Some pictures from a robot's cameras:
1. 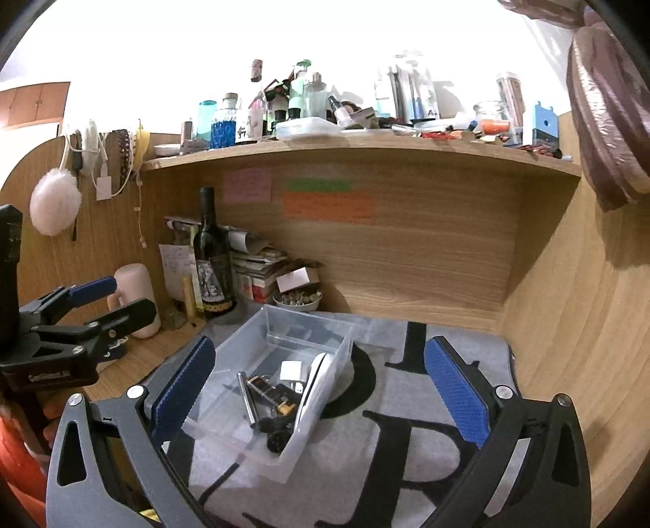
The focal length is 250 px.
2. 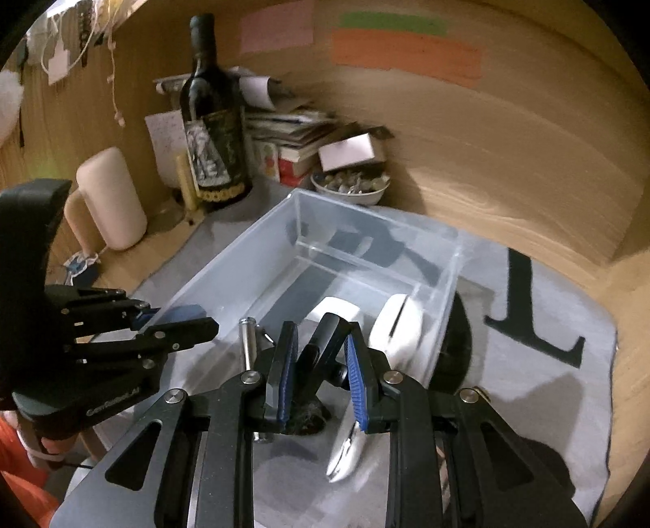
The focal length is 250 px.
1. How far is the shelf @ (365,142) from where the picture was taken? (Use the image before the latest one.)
26.3cm
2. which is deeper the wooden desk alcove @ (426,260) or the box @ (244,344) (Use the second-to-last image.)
the wooden desk alcove
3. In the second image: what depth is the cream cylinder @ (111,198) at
24.8cm
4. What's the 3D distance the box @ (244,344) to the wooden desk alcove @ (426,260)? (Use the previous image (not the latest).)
38.5cm
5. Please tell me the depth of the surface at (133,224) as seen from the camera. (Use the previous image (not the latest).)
43.3cm
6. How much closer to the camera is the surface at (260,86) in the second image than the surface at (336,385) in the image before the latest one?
12.2cm
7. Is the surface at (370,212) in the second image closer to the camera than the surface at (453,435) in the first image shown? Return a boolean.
true
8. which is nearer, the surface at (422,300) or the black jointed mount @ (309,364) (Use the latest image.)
the black jointed mount @ (309,364)
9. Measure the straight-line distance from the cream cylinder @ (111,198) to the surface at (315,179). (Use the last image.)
29.2cm
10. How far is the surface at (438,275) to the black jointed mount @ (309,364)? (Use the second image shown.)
15.1cm
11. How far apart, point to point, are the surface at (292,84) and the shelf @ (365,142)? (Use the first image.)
26.9cm
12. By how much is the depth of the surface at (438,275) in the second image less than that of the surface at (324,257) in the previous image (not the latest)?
36.0cm
